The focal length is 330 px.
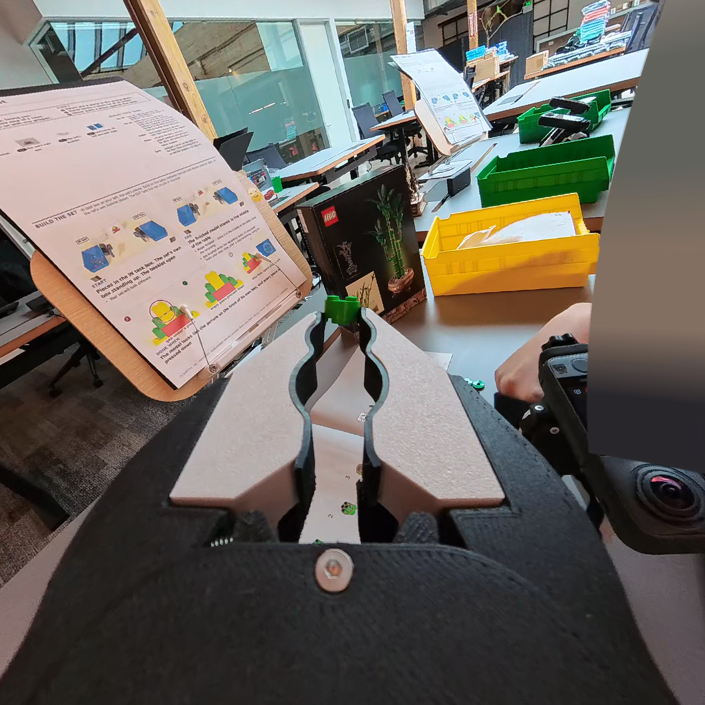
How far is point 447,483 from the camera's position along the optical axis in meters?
0.068

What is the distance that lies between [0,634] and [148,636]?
1.898ft

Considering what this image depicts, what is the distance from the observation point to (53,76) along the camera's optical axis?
319.7cm

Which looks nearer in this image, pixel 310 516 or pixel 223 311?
pixel 310 516

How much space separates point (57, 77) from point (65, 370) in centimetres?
322.1

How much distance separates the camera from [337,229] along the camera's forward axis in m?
0.519

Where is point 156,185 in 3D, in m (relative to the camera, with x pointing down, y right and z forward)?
(-0.226, -0.264, 0.426)

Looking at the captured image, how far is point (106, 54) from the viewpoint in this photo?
3301 mm

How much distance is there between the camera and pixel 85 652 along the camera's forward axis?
0.043 m

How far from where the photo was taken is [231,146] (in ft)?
5.431

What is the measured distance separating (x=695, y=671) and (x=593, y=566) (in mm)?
320

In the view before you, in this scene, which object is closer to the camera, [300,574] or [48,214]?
[300,574]

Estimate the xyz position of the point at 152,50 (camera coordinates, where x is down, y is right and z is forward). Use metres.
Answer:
(-2.291, -1.517, 2.364)

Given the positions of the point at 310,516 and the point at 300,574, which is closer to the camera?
the point at 300,574

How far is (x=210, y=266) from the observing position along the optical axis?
1.529 feet

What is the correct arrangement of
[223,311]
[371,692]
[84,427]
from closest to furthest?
[371,692] < [223,311] < [84,427]

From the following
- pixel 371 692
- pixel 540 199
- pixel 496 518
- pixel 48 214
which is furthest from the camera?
pixel 540 199

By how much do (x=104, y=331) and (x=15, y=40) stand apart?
16.088 ft

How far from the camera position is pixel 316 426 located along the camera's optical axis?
19.01 inches

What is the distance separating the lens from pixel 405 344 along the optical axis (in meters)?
0.109

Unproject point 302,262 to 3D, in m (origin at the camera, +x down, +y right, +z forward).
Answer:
(-0.165, -0.090, 0.584)

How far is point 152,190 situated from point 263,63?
600.6cm
